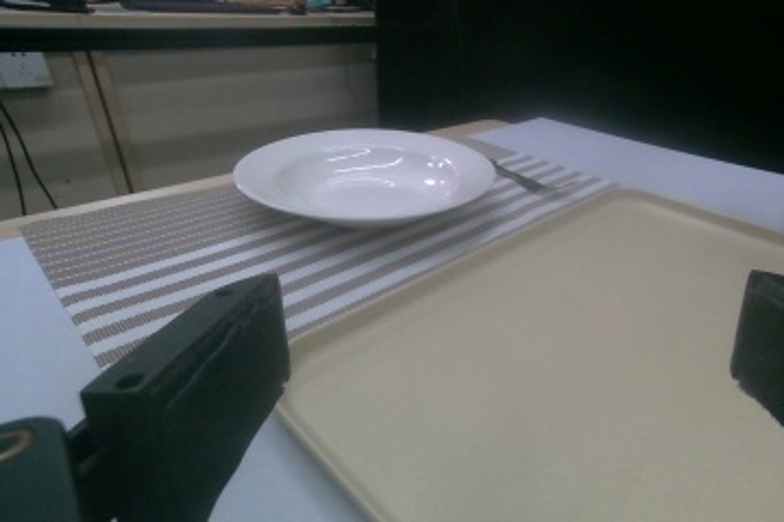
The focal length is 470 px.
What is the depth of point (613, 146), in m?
0.62
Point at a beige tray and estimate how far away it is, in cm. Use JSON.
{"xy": [567, 359], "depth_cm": 25.1}
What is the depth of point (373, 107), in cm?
188.7
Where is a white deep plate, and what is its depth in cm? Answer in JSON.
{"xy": [366, 172], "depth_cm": 45.5}
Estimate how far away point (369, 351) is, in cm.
24.7
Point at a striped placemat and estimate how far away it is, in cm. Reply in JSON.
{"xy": [129, 246], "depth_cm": 32.9}
